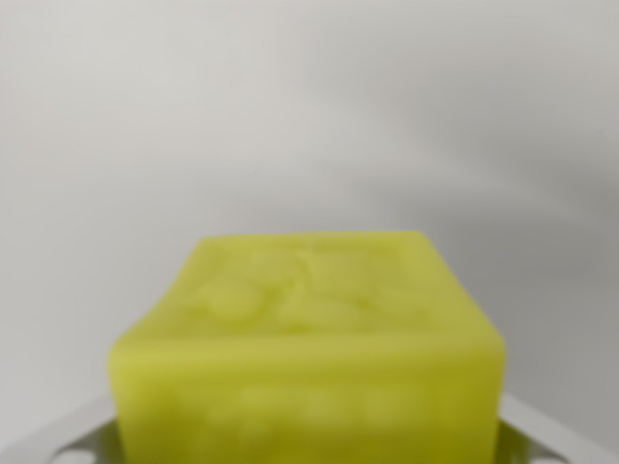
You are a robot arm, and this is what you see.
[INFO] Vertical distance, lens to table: 242mm.
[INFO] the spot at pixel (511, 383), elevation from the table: 0mm.
